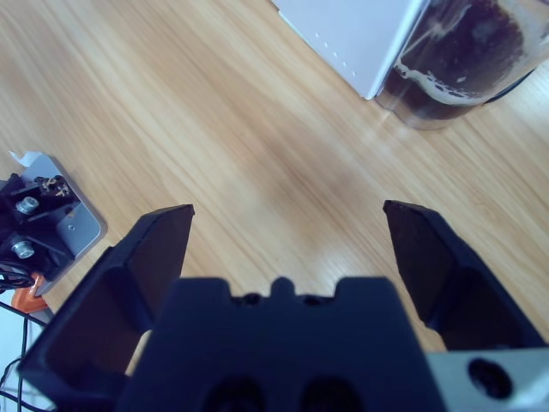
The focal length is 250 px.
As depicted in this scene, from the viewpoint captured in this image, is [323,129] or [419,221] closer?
[419,221]

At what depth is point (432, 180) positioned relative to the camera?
9.07 inches

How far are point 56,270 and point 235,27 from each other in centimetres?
29.9

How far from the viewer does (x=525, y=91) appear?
0.224 meters

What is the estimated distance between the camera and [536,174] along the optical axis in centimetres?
22.2

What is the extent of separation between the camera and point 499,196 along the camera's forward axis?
0.737ft

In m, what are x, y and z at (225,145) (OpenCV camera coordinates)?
(-0.055, -0.071, 0.249)

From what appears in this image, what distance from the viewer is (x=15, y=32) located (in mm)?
277

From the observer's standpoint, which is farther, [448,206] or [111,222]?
[111,222]

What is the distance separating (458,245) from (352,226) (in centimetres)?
15.8

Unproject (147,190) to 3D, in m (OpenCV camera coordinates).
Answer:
(-0.134, -0.028, 0.255)

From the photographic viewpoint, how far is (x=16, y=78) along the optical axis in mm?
274

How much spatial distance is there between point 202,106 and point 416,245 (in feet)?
0.777

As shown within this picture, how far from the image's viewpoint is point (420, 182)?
231 millimetres

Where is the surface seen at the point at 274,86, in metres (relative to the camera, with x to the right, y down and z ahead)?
(-0.006, -0.128, 0.246)

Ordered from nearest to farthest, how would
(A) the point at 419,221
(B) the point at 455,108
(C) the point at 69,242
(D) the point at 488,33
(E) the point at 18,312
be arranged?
1. (A) the point at 419,221
2. (D) the point at 488,33
3. (B) the point at 455,108
4. (E) the point at 18,312
5. (C) the point at 69,242

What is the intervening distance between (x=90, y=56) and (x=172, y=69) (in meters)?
0.097

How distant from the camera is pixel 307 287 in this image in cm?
23.8

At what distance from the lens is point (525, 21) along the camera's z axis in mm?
100

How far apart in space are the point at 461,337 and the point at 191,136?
256 mm

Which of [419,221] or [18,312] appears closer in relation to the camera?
[419,221]

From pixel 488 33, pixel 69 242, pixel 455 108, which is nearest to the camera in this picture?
pixel 488 33

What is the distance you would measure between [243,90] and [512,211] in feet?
0.890
